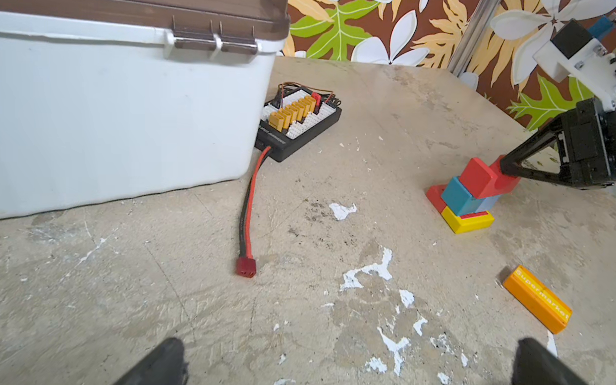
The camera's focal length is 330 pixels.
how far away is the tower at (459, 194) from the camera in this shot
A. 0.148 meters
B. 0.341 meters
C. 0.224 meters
B
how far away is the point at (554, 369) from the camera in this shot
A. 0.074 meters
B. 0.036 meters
A
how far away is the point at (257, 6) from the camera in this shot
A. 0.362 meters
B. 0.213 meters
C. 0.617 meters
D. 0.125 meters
B
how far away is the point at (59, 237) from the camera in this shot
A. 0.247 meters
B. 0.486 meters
A
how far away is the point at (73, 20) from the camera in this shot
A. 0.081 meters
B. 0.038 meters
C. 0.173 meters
C
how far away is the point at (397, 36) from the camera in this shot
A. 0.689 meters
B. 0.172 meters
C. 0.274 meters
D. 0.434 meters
A
